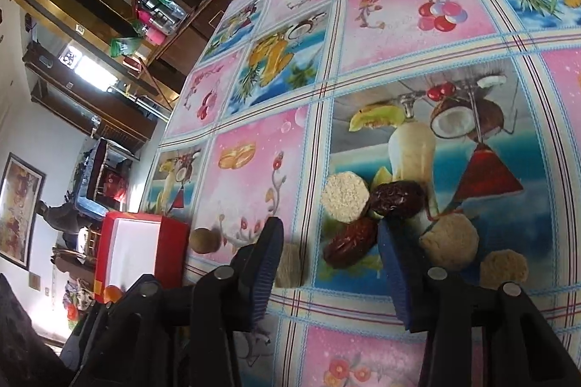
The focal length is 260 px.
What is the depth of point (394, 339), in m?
0.098
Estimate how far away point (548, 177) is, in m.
0.089
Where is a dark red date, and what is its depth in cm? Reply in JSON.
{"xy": [352, 243], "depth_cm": 12.4}
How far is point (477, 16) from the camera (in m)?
0.144
